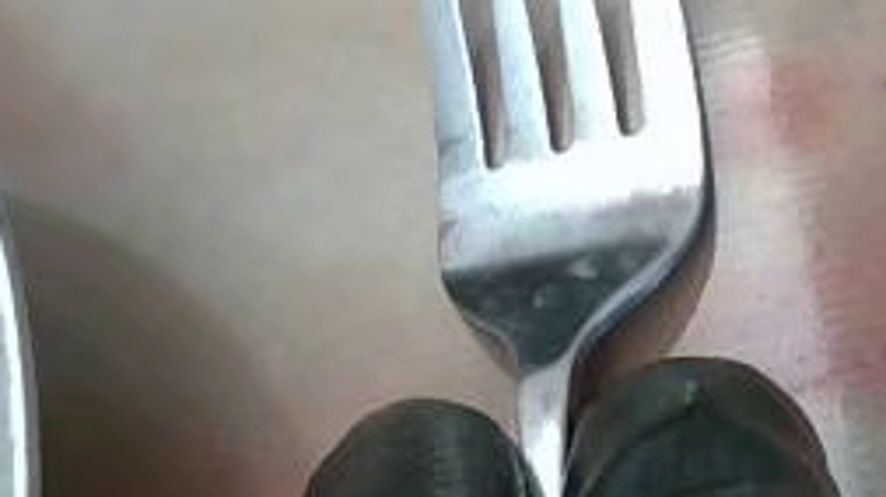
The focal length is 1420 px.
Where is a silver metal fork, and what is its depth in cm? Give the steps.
Location: (569, 218)
Opposite edges: (440, 146), (701, 123)
Size in the image = sqrt((701 - 440)**2 + (146 - 123)**2) = 262 px
True size ~ 2.3 cm
Distance from the camera = focal length * true size / size in the image = 1420 * 2.3 / 262 = 12.5 cm
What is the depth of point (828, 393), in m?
0.104
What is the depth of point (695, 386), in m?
0.098
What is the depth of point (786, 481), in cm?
8.9
